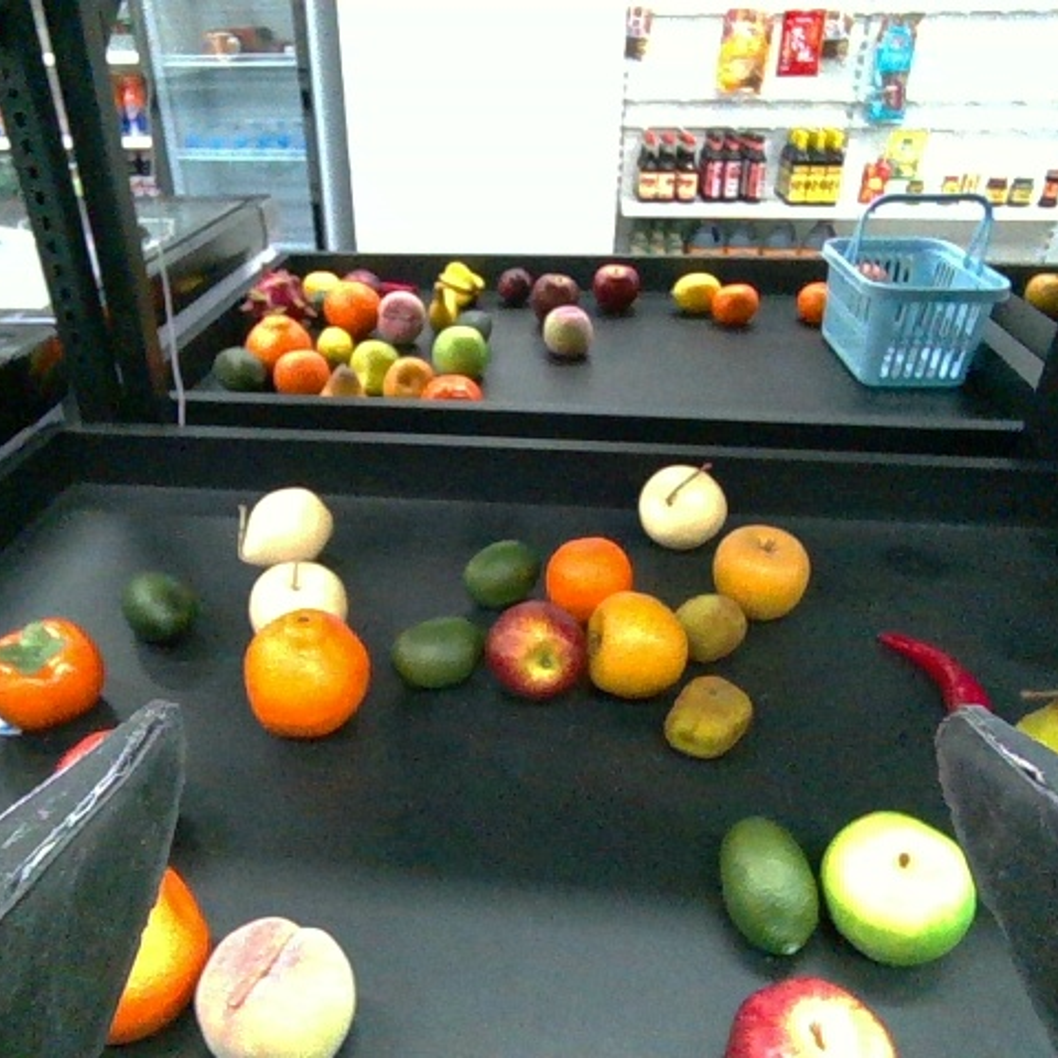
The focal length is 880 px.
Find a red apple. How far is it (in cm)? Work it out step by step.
Position in the image: (538, 649)
Edge pixels: (515, 606), (558, 693)
Size in the image = √((558 − 515)² + (693 − 606)²) = 97 px
True size ≈ 7.9 cm
Distance = focal length × true size / size in the image = 880 × 7.9 / 97 = 71.7 cm
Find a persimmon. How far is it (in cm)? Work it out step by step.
Position in the image: (40, 673)
Edge pixels: (18, 628), (64, 721)
Size in the image = √((64 − 18)² + (721 − 628)²) = 104 px
True size ≈ 8.1 cm
Distance = focal length × true size / size in the image = 880 × 8.1 / 104 = 68.5 cm
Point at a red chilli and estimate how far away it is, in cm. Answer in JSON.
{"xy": [933, 668], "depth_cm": 72.8}
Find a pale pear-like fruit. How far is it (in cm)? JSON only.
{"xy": [287, 523], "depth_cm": 86.4}
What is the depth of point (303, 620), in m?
0.675
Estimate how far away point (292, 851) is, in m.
0.602
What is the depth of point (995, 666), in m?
0.748
